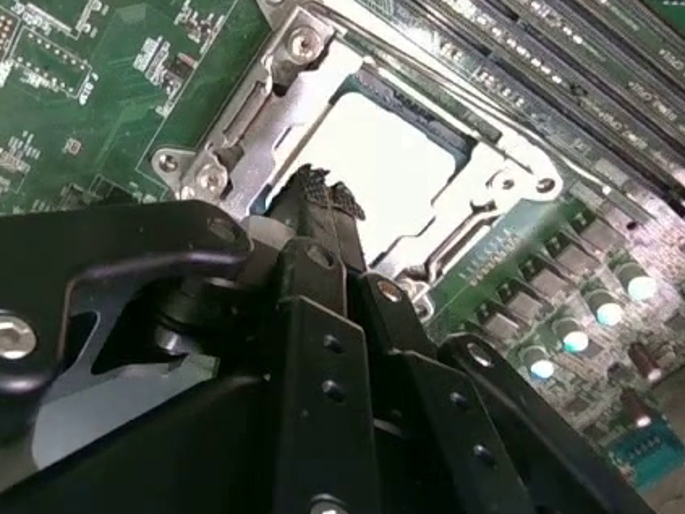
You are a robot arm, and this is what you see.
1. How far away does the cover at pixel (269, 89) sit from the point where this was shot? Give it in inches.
6.6
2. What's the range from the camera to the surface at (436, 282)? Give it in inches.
8.0
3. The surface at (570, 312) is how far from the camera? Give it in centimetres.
21.9
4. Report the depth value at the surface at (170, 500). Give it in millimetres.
64
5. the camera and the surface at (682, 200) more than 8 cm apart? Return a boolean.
true
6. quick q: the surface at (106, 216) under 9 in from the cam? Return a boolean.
true
